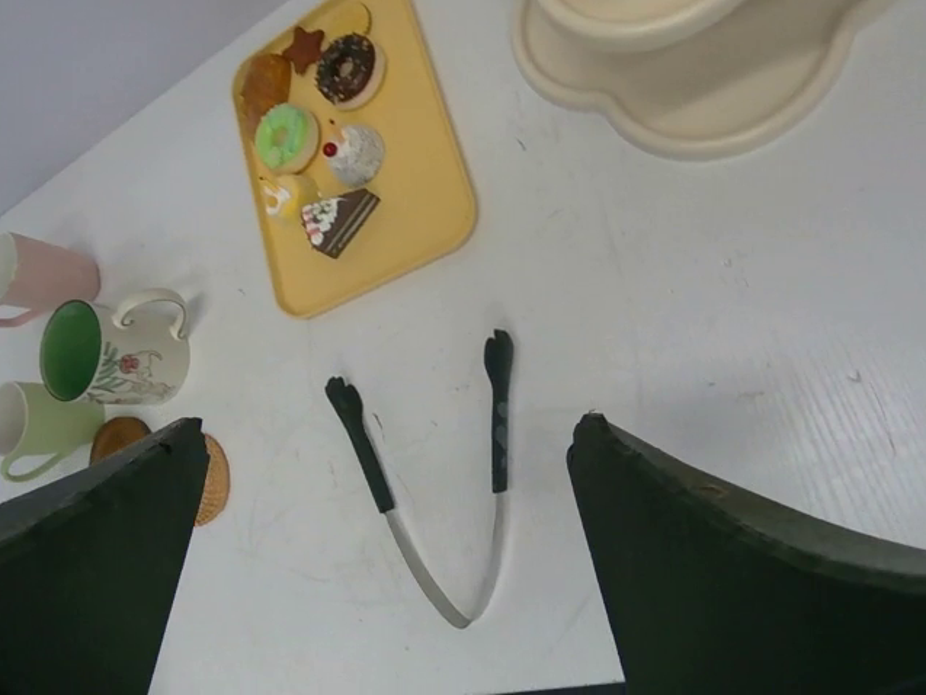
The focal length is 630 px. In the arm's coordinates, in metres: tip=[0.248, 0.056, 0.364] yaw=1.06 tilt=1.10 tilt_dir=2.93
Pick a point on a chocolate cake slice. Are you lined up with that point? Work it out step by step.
Chocolate cake slice: pixel (333, 218)
Where the gripper would land, going straight down: (635, 432)
Error right in the picture ≈ -0.241 m
Error up in the picture ≈ 0.193 m
Picture right, in the arm's axes = (cos(yaw), sin(yaw)) = (cos(1.06), sin(1.06)) = (0.489, 0.872)
Picture up, in the arm's axes = (-sin(yaw), cos(yaw)) = (-0.872, 0.489)
Move = error right * picture right + error up * picture up = -0.241 * (0.489, 0.872) + 0.193 * (-0.872, 0.489) = (-0.286, -0.116) m
Goal = tip + move = (0.248, 0.056) + (-0.286, -0.116) = (-0.038, -0.060) m
Distance to move = sqrt((-0.286)^2 + (-0.116)^2) = 0.309 m
Lined up (within 0.02 m)? 0.309 >= 0.02, so no
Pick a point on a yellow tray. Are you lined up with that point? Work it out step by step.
Yellow tray: pixel (419, 226)
Where the gripper would land, going straight down: (635, 432)
Error right in the picture ≈ -0.172 m
Error up in the picture ≈ 0.184 m
Picture right, in the arm's axes = (cos(yaw), sin(yaw)) = (cos(1.06), sin(1.06)) = (0.489, 0.872)
Picture up, in the arm's axes = (-sin(yaw), cos(yaw)) = (-0.872, 0.489)
Move = error right * picture right + error up * picture up = -0.172 * (0.489, 0.872) + 0.184 * (-0.872, 0.489) = (-0.245, -0.060) m
Goal = tip + move = (0.248, 0.056) + (-0.245, -0.060) = (0.003, -0.004) m
Distance to move = sqrt((-0.245)^2 + (-0.060)^2) = 0.252 m
Lined up (within 0.02 m)? 0.252 >= 0.02, so no
